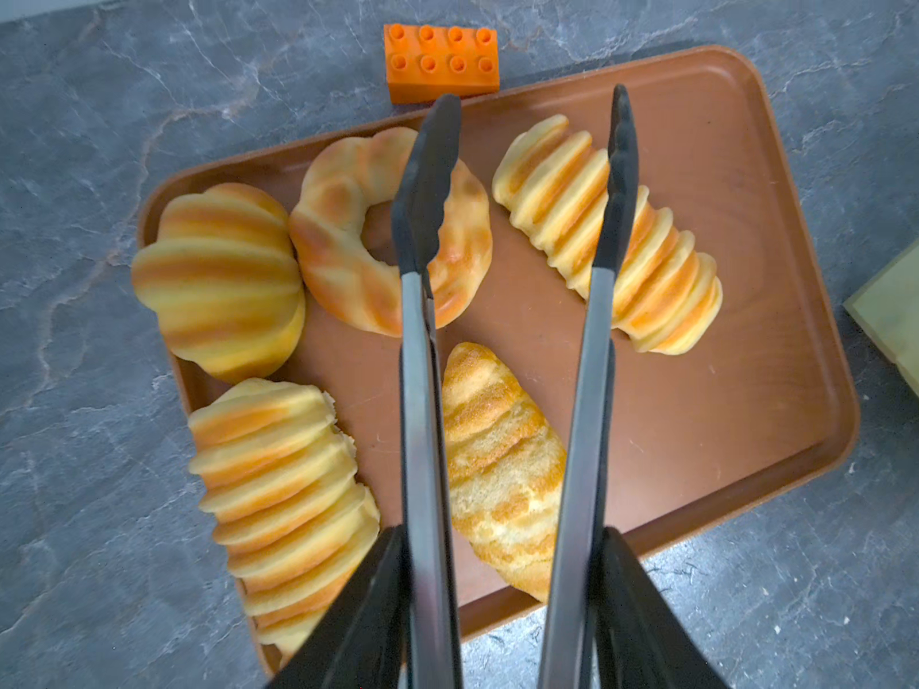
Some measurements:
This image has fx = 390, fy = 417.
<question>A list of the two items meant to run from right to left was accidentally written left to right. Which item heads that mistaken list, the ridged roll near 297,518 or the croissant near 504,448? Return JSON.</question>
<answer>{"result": "the ridged roll"}</answer>
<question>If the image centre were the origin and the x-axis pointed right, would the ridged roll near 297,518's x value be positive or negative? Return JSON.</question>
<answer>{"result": "negative"}</answer>
